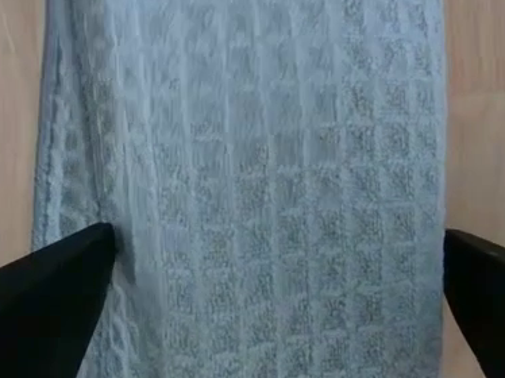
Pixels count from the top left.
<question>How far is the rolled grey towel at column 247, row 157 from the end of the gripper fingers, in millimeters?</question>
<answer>Something like 29 mm.</answer>
